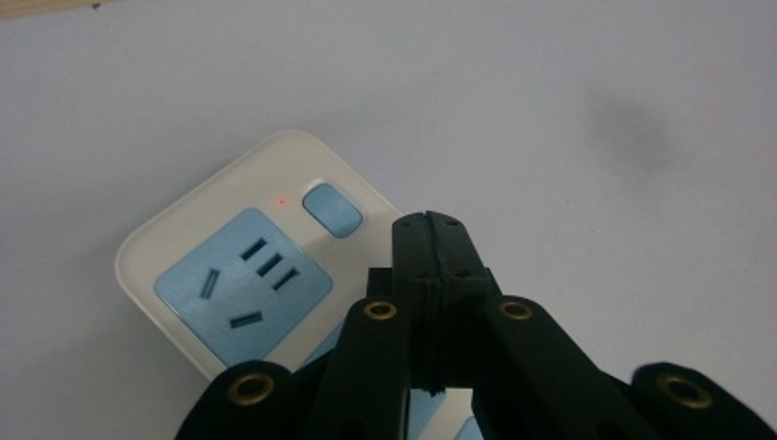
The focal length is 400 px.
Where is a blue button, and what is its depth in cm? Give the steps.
Position in the image: (332, 209)
Endpoints: (311, 188), (354, 231)
Size in pixels = √((354 − 311)² + (231 − 188)²) = 61 px
Actual size ≈ 1.9 cm
Distance from the camera = focal length × actual size / size in pixels = 400 × 1.9 / 61 = 12.5 cm
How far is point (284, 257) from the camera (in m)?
0.111
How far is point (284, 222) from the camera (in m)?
0.115
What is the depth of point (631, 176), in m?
0.199
